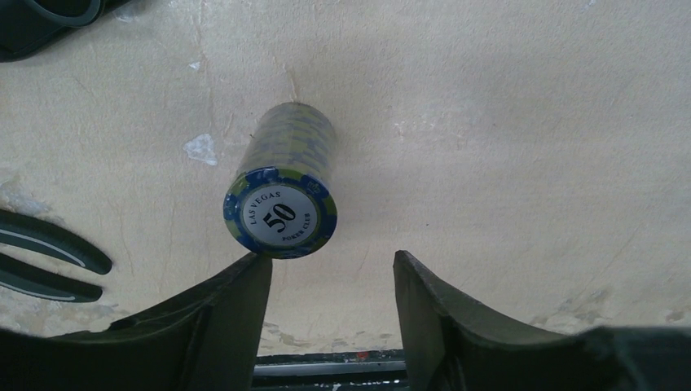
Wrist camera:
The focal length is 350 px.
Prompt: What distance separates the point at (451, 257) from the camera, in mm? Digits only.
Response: 226

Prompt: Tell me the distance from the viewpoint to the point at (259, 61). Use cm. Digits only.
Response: 15.7

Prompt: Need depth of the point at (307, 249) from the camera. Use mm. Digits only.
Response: 132

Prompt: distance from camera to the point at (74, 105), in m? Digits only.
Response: 0.165

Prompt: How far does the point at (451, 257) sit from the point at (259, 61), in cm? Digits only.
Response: 16.1

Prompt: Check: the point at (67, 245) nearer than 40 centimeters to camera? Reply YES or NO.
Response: YES.

